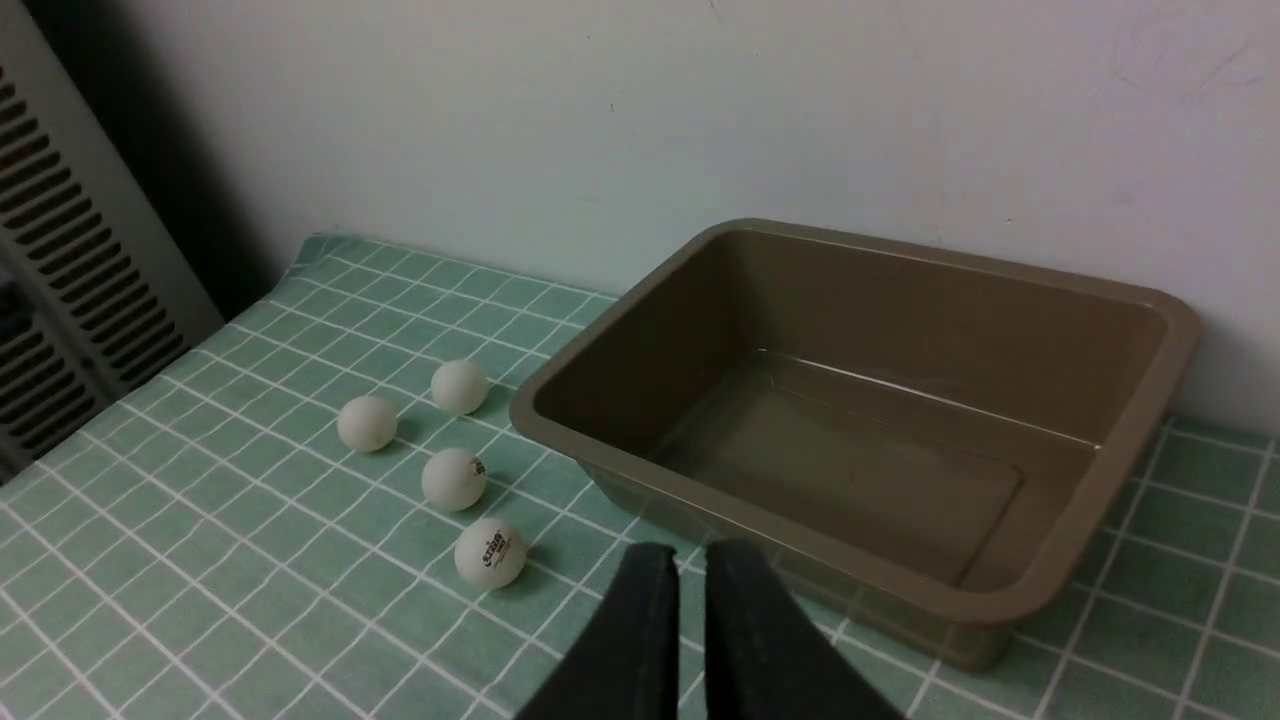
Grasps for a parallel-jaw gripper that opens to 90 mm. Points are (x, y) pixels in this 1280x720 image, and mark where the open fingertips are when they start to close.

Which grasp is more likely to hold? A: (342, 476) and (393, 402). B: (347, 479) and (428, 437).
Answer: A

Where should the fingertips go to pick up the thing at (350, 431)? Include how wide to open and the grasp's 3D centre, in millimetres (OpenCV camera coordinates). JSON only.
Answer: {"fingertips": [[336, 459], [413, 416]], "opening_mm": 61, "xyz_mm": [-209, 45, 667]}

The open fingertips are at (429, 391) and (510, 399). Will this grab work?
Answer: Yes

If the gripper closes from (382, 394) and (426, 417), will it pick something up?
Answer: No

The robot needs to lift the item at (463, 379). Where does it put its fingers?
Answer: [[427, 417], [502, 381]]

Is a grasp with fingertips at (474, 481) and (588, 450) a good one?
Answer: No

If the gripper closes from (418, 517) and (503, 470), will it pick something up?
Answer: Yes

